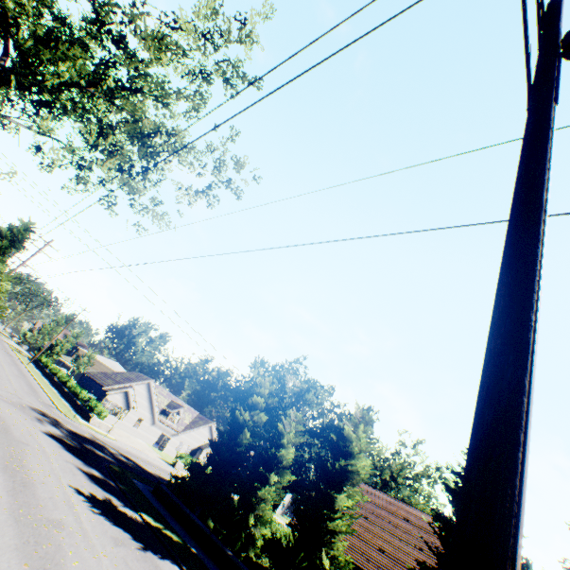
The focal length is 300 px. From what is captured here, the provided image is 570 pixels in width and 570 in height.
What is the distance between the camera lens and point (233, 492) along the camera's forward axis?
68.7ft

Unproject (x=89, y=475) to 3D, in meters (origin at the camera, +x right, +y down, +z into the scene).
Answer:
(-11.16, 10.85, 16.96)

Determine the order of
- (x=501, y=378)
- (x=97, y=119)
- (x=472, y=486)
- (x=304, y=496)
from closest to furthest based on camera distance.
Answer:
(x=472, y=486) → (x=501, y=378) → (x=304, y=496) → (x=97, y=119)

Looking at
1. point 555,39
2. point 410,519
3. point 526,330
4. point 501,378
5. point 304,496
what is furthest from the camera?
point 410,519

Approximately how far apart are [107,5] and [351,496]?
2433 centimetres

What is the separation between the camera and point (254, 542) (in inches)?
641

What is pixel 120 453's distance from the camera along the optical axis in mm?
27348

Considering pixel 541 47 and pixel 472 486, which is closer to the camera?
pixel 472 486

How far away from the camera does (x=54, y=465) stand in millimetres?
15161

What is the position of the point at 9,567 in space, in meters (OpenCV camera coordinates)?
(-6.80, 6.99, 7.29)

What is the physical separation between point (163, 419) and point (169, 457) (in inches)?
228

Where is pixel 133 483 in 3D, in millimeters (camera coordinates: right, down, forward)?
(-10278, 13507, 20210)

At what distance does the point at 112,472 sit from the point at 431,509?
19221mm

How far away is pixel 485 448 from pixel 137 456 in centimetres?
3787

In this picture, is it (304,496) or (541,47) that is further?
(304,496)

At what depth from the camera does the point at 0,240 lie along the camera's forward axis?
27075mm

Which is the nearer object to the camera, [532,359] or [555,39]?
[532,359]

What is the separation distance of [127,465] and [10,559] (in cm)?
1960

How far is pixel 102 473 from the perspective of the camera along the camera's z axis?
61.6 ft

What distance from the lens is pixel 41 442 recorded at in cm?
1716

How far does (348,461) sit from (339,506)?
2.24m

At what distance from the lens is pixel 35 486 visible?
11927 mm

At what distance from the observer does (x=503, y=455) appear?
122 cm
